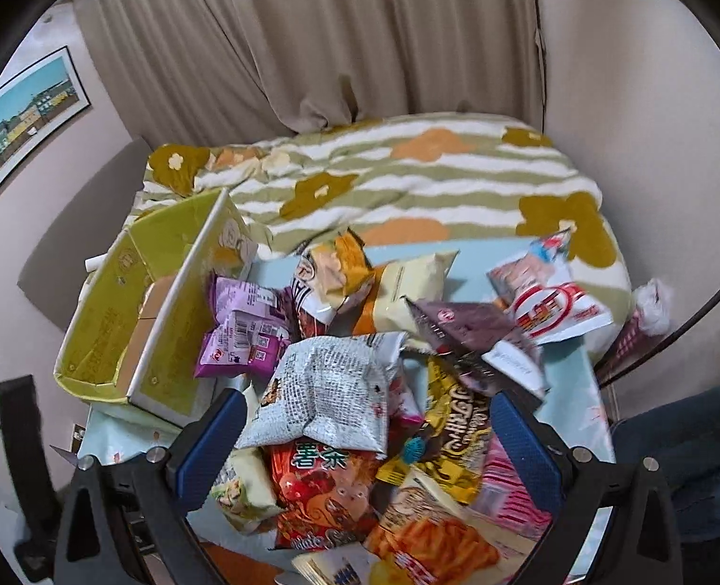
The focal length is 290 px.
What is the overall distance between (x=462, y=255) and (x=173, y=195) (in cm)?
125.1

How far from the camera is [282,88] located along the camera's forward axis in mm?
1031

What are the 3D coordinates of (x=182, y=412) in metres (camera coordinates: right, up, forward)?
(-0.186, -0.122, 0.243)

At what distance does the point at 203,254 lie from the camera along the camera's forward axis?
11.72 inches

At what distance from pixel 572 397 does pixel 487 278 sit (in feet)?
0.563

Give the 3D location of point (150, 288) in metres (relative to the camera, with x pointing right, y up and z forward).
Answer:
(-0.399, 0.013, 0.448)

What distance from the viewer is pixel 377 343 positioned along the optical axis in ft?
0.697

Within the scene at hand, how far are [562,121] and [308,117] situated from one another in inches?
44.57

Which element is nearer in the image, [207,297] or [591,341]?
[207,297]

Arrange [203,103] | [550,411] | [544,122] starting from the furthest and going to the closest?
1. [203,103]
2. [544,122]
3. [550,411]

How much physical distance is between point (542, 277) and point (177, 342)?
35.5cm

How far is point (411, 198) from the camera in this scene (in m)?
0.751

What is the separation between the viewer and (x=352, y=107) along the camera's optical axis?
3.855 feet

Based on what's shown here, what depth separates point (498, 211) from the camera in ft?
2.114

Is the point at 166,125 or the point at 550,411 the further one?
the point at 166,125

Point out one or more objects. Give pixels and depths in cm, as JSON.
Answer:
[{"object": "red packet", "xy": [315, 498], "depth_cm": 16.3}]

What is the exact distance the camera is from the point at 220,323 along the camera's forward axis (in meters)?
0.272

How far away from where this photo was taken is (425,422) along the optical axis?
194mm
